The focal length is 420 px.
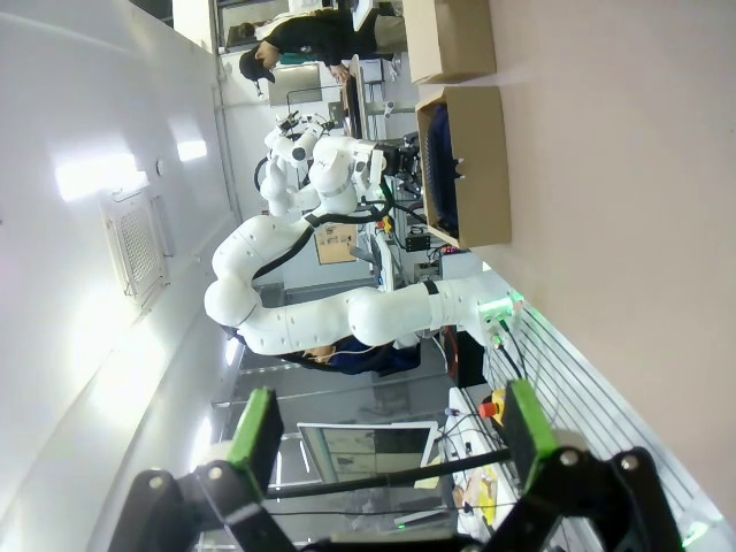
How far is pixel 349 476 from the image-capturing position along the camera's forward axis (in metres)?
1.18

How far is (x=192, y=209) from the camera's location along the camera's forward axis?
3878mm

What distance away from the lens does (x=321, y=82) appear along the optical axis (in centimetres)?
531.1

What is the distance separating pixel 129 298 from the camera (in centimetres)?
245.5

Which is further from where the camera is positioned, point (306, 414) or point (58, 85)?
point (306, 414)

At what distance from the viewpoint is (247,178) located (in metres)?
5.55

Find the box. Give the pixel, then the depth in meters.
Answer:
[472, 167], 0.582 meters

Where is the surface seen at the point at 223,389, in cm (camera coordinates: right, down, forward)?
(-151.7, 111.3, 403.7)

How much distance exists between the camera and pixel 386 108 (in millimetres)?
2175

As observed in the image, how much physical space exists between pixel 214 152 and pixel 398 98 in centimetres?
237.2

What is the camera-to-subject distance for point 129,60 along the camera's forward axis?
8.208 feet

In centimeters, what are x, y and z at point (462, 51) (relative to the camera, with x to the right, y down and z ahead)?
(13.5, -33.3, 52.2)

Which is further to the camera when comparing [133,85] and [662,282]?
[133,85]

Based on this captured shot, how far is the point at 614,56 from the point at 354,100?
6.726 feet

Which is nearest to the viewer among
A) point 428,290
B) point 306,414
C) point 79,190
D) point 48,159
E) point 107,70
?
point 428,290

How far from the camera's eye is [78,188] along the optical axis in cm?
193.6

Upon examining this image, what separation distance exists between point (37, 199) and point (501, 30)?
2126mm

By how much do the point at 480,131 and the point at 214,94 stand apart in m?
5.45
